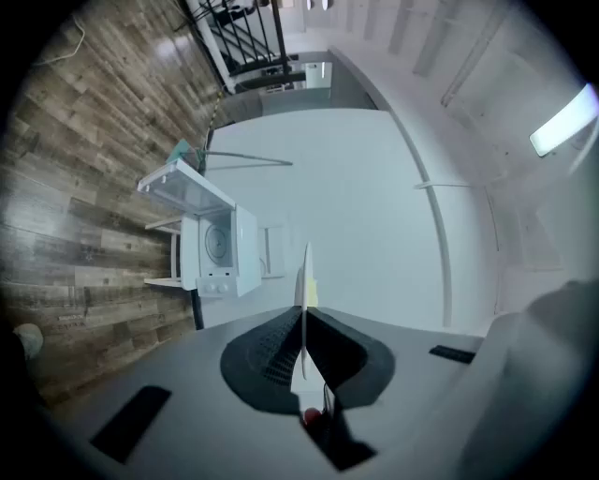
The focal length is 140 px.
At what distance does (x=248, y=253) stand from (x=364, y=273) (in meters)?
0.74

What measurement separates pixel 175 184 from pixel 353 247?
0.98 m

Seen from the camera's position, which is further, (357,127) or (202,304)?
(357,127)

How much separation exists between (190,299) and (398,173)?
199.5 cm

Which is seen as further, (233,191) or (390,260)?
(233,191)

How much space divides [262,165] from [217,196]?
2.396 ft

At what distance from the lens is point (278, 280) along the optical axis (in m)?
0.92

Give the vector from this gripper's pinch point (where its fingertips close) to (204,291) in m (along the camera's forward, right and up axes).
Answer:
(0.461, -0.470, -0.192)

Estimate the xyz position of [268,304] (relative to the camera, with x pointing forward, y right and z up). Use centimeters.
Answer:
(89.8, -23.0, -44.2)

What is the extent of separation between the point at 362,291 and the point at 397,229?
0.51m

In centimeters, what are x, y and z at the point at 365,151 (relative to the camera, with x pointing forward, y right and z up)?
(103.6, 54.0, 75.0)

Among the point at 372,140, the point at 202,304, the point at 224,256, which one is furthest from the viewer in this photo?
the point at 372,140

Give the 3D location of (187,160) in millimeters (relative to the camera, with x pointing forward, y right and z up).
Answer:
(1002, -1062, 730)

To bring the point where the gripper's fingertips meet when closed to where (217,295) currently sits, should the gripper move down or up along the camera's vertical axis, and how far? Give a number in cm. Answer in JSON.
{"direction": "down", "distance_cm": 20.4}

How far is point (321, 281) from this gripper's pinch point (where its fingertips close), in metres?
0.83

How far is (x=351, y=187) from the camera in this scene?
0.99 metres

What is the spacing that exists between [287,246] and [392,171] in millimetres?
1047

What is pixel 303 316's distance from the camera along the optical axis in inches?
3.90

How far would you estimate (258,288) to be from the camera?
91.8 centimetres

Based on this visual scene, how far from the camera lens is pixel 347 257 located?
0.91 m

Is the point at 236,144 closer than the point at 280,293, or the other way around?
the point at 280,293

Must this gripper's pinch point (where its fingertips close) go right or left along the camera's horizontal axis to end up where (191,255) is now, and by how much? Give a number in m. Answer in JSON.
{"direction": "left", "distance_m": 0.550}

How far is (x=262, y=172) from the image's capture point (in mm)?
1062

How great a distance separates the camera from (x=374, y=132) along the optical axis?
1.07 meters

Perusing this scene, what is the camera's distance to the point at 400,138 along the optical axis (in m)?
1.04

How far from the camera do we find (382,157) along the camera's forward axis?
3.335 feet

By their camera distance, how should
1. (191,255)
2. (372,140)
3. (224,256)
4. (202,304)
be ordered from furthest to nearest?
1. (372,140)
2. (202,304)
3. (224,256)
4. (191,255)
